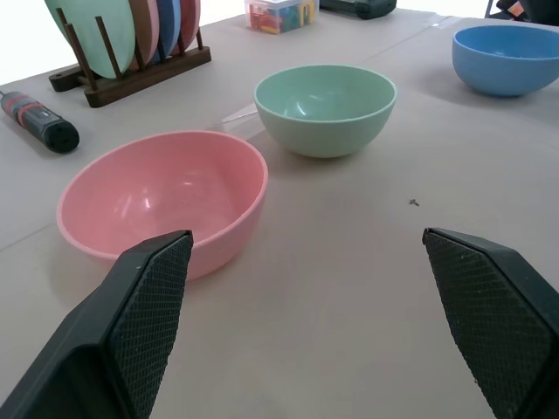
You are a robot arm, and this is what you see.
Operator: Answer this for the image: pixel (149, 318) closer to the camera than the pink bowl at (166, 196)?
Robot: yes
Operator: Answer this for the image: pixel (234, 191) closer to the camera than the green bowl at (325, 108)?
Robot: yes
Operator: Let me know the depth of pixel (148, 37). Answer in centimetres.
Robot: ~46.8 centimetres
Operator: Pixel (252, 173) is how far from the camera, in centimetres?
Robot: ~25.1 centimetres
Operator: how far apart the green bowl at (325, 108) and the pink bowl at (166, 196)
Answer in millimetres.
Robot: ~199 millimetres
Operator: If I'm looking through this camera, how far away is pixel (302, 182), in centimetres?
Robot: ~29.8 centimetres
